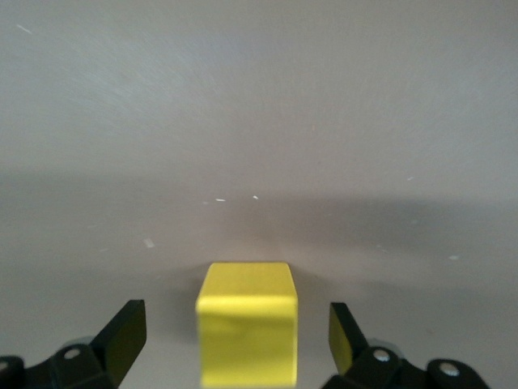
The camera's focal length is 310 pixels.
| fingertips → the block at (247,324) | 2.2cm. |
